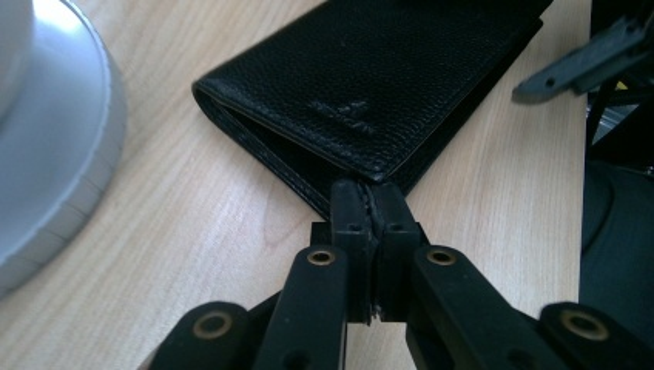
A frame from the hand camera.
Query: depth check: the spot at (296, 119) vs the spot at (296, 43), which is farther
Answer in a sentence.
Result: Of the spot at (296, 119) and the spot at (296, 43), the more distant from the viewpoint is the spot at (296, 43).
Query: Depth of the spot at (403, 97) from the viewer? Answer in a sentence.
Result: From the viewpoint of this photo, the spot at (403, 97) is 0.11m away.
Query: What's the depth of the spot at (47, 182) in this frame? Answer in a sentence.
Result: The depth of the spot at (47, 182) is 0.11m.
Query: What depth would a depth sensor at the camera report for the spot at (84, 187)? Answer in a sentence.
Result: The distance from the camera to the spot at (84, 187) is 0.12m.
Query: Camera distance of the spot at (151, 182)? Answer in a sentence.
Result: The camera sees the spot at (151, 182) at a depth of 0.13m.
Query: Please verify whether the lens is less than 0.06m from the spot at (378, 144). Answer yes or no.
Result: No.
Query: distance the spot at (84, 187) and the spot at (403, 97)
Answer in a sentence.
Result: The distance from the spot at (84, 187) to the spot at (403, 97) is 0.11m.
